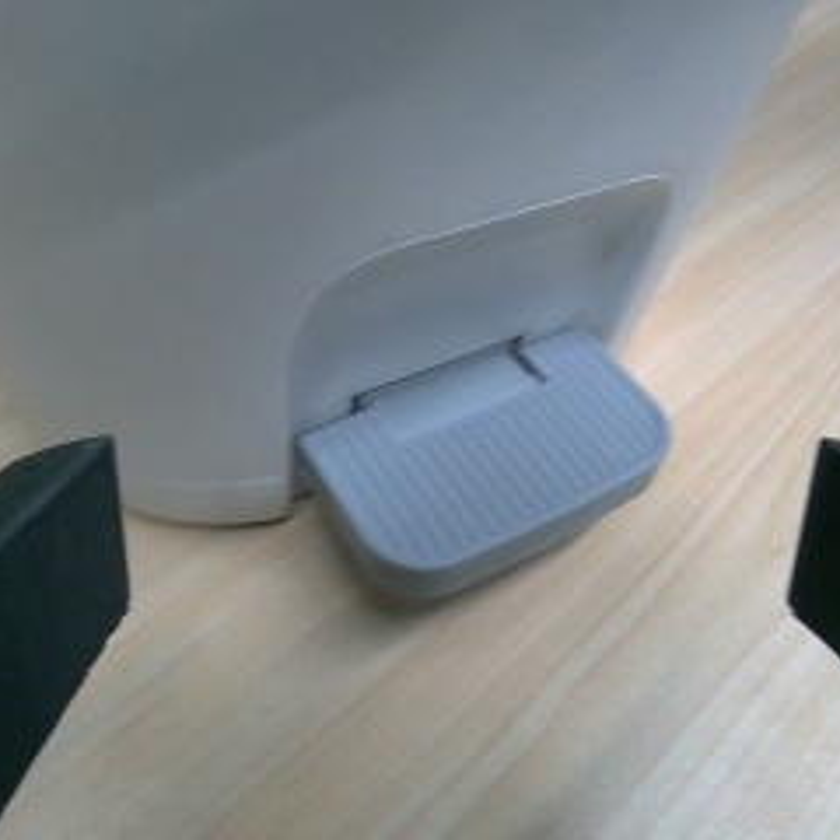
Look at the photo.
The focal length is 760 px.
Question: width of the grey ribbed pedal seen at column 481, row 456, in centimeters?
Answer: Approximately 4.3 cm.

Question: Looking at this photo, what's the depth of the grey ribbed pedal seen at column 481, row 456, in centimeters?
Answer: Approximately 14.6 cm.

